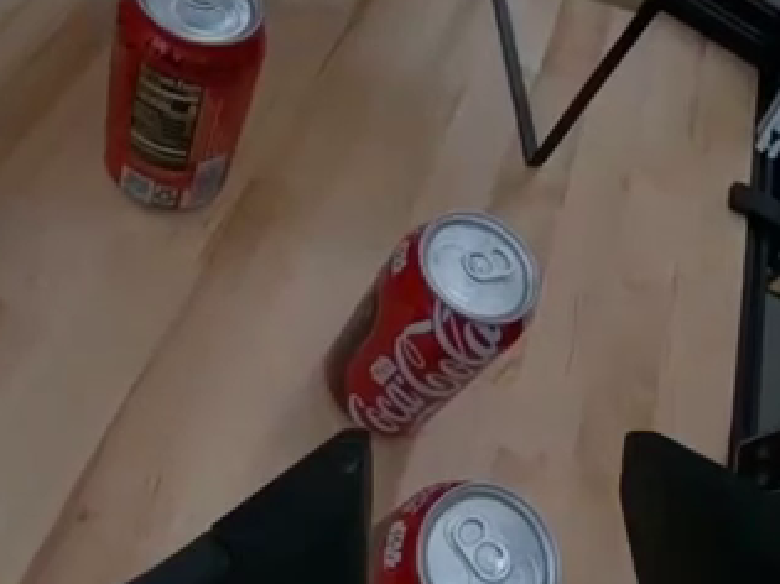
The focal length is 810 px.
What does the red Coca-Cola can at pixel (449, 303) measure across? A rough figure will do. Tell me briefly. To fit around the red Coca-Cola can at pixel (449, 303), the fingers should spread 6 cm.
